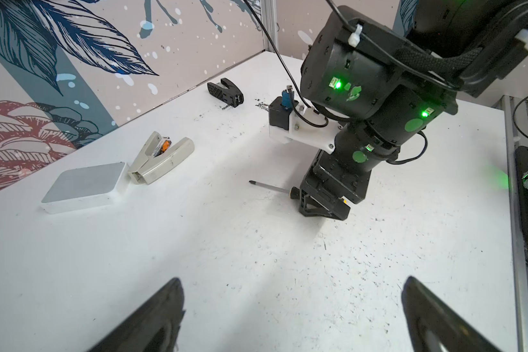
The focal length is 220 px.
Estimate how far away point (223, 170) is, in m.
0.38
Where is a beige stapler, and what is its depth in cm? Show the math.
Location: (152, 165)
Edge pixels: (146, 141), (170, 170)
Size in pixels = √((170 − 146)² + (170 − 141)²) = 38 px
Real size ≈ 6.8 cm
Distance from the camera = focal length × real size ÷ size in pixels = 220 × 6.8 ÷ 38 = 39.4 cm
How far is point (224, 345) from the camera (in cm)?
21.9
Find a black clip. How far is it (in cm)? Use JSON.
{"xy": [225, 90], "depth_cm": 52.3}
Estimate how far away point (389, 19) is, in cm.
58.2
